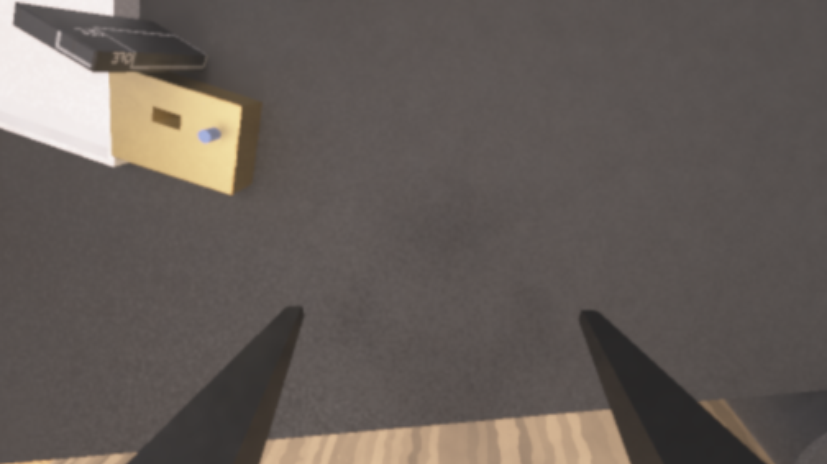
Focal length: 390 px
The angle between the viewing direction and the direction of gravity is 24°.
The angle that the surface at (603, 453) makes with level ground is 90°.
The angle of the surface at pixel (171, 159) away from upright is 90°.
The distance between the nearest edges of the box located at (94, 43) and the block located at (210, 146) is 6 millimetres.
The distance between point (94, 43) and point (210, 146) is 62 millimetres.
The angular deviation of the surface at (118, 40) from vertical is 0°.
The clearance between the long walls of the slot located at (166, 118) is 8 millimetres.
